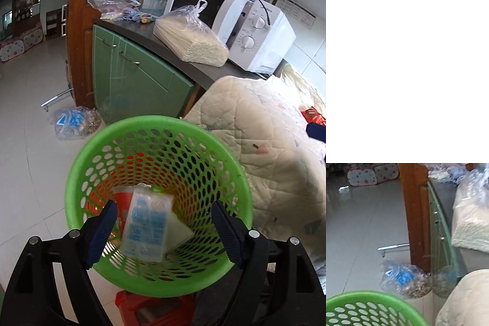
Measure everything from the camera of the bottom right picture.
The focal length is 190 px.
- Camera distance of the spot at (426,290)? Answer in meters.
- Somewhere near 1.243 m.
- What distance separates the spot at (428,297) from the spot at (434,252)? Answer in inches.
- It's about 15.5 in.
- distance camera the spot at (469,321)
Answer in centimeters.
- I'd estimate 22.6 cm.
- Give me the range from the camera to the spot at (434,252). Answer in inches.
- Close to 37.9 in.
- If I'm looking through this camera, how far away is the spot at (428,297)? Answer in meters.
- That's 1.208 m.
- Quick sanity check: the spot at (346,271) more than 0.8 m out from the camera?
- Yes
